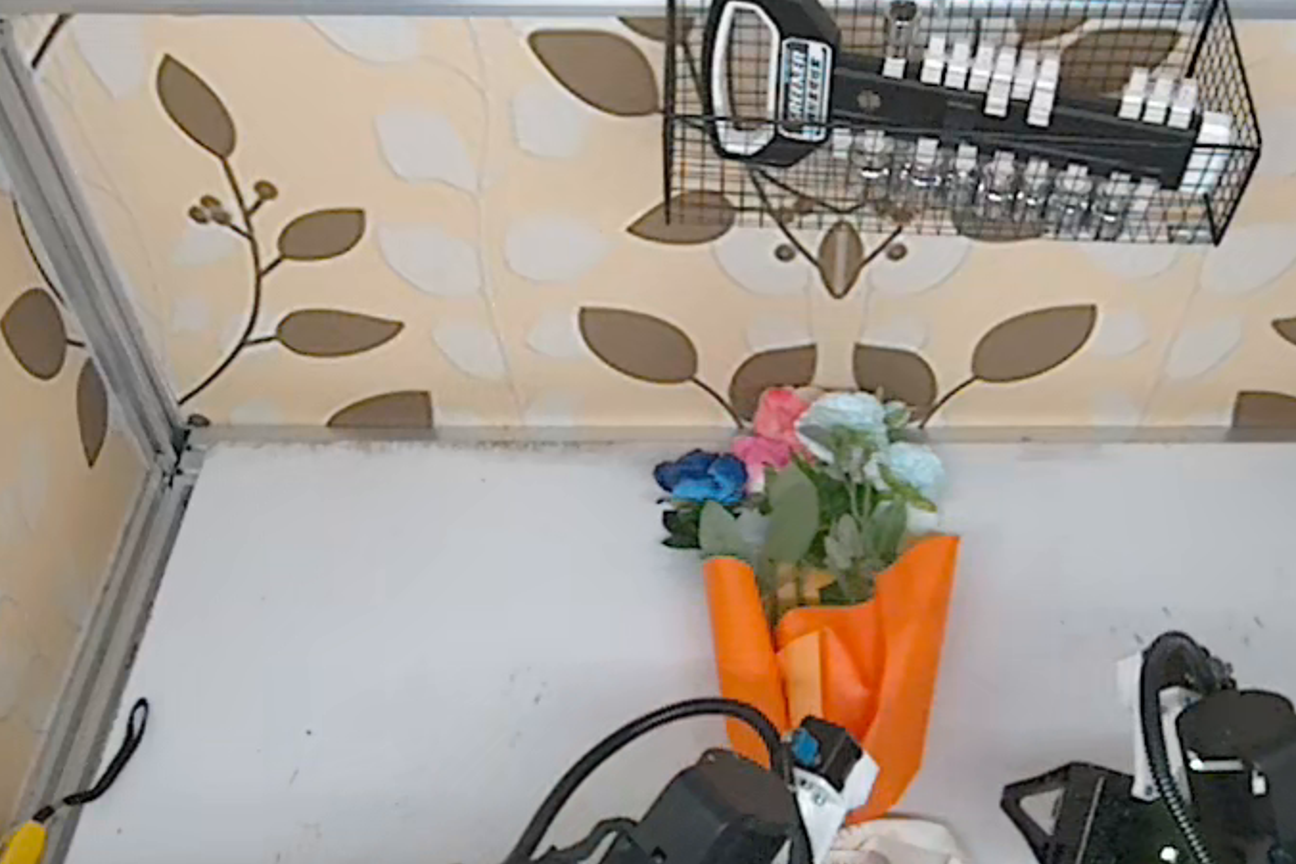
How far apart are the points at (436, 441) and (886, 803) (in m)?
0.537
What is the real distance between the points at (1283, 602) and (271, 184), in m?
0.853
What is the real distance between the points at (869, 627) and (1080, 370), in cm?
35.0
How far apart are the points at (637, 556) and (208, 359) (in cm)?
41.9
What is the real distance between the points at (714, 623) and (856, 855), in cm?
21.3
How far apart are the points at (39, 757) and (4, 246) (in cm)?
38.9
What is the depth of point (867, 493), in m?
1.152
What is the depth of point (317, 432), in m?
1.264
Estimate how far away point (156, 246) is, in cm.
113.1
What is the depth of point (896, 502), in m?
1.152
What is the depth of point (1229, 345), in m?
1.194
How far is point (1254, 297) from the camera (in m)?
1.154
